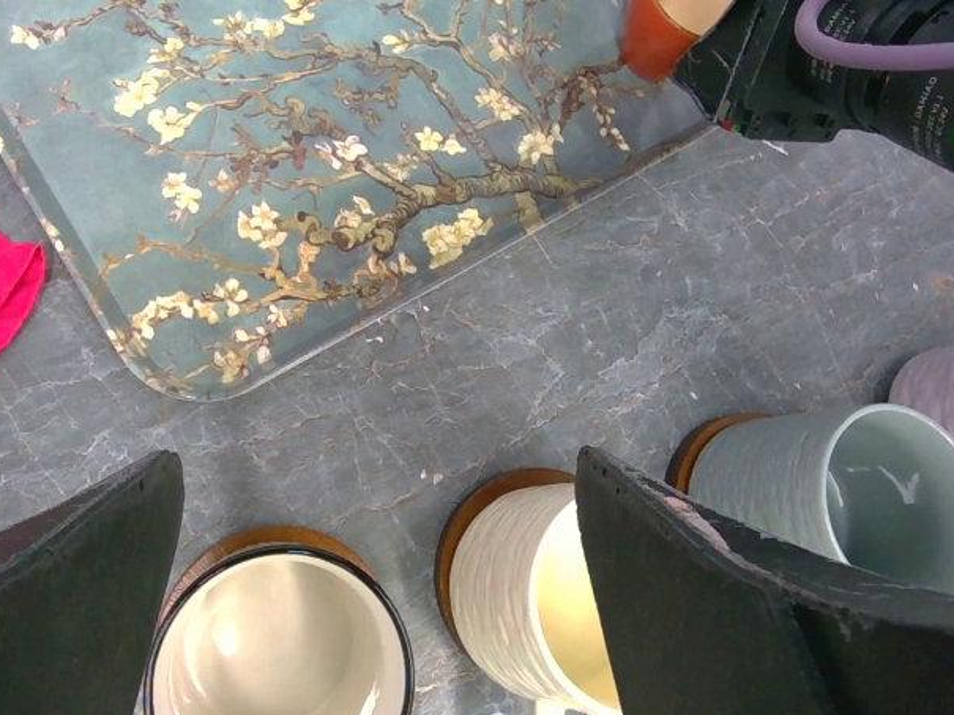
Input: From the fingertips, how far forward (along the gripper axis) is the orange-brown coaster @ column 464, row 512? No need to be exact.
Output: 3 in
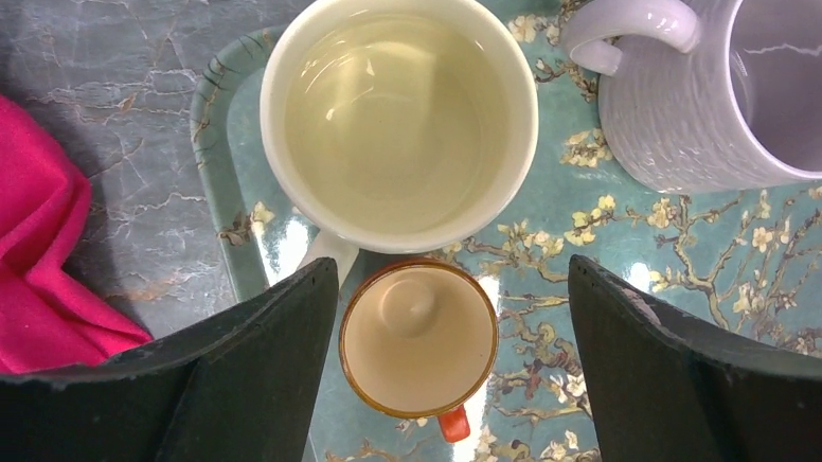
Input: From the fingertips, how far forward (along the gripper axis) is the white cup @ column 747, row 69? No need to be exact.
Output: 5 in
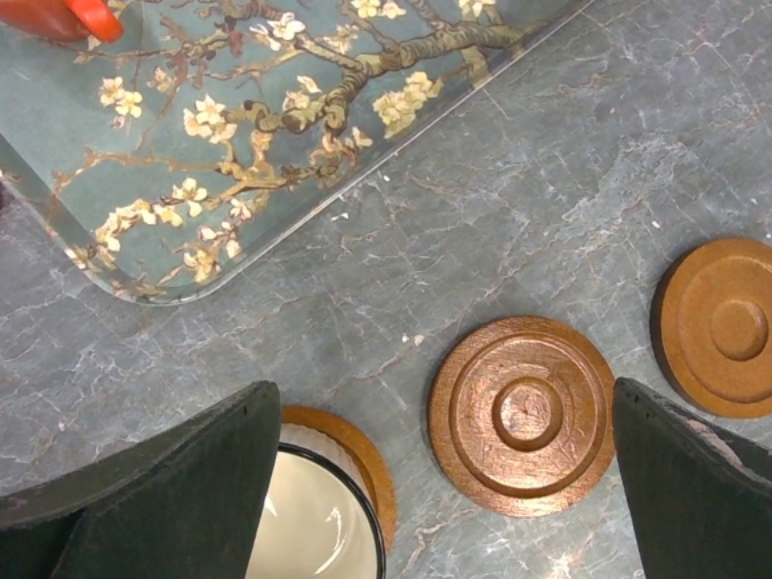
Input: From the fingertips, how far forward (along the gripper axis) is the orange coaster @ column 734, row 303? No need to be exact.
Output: 6 in
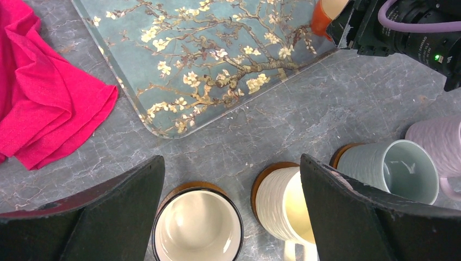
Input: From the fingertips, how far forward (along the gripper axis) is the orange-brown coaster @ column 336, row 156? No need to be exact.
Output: 5 in
